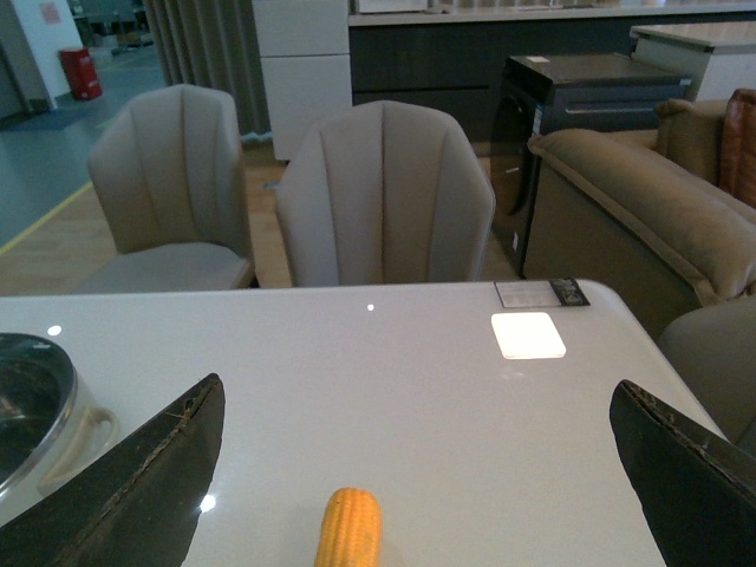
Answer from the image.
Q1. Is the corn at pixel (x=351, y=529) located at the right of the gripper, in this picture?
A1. Nope

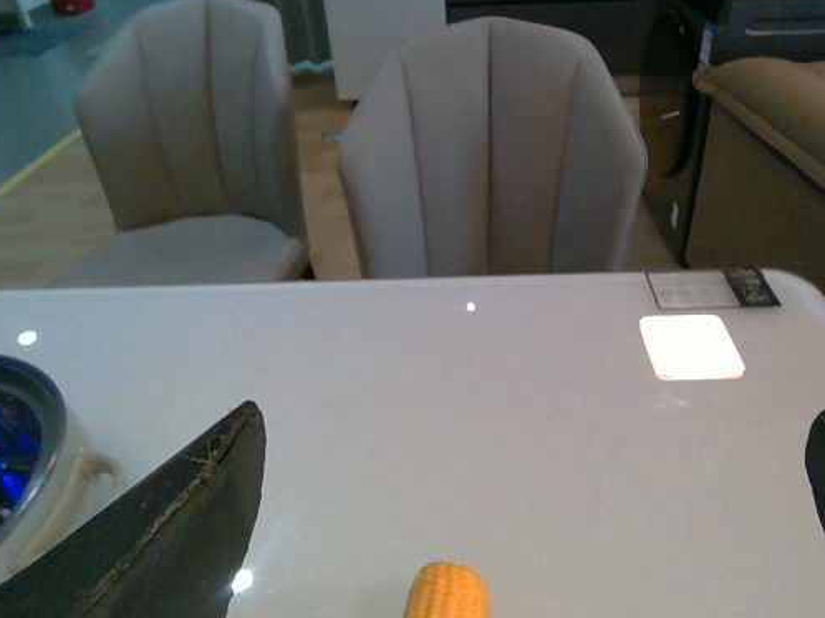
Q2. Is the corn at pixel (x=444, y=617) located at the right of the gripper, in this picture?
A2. Nope

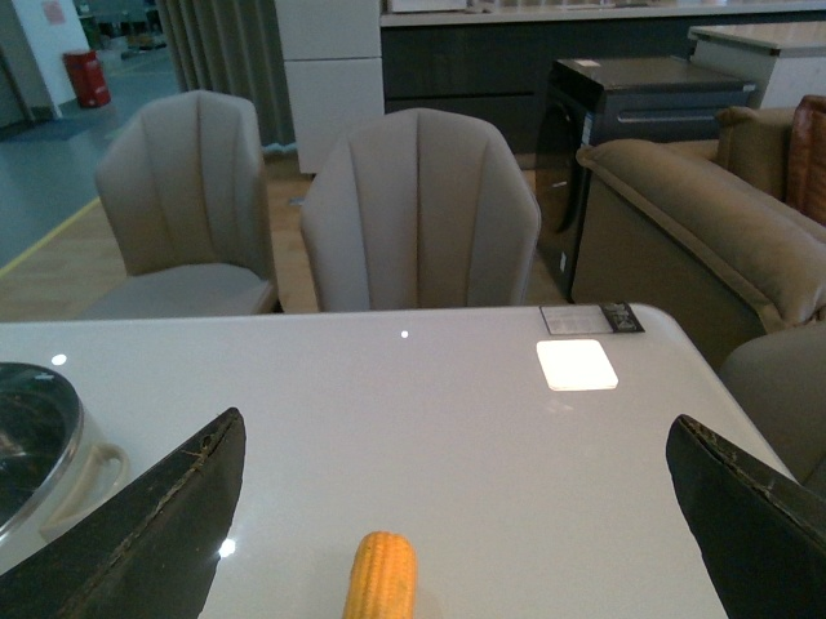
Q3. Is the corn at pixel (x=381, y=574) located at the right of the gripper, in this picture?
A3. Nope

